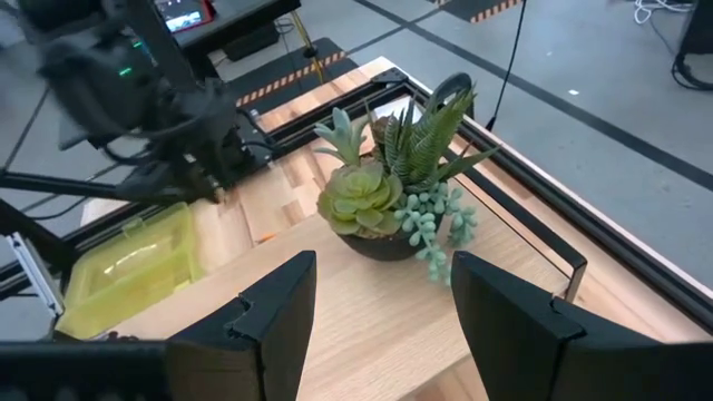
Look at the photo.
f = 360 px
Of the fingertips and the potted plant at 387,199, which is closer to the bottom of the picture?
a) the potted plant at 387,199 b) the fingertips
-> b
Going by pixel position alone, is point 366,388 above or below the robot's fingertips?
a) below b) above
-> a
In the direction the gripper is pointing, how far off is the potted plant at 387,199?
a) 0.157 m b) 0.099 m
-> a
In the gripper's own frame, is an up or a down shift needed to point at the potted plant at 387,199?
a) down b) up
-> a
